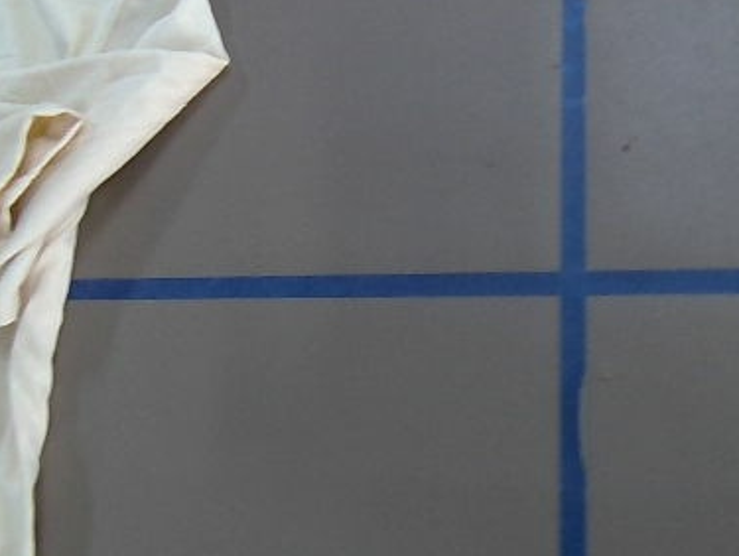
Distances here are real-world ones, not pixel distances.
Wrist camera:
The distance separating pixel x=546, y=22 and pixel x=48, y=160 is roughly 22cm.
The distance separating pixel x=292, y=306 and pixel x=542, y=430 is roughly 11cm.
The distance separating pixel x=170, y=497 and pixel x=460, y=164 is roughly 18cm.
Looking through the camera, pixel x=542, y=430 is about 34cm away.
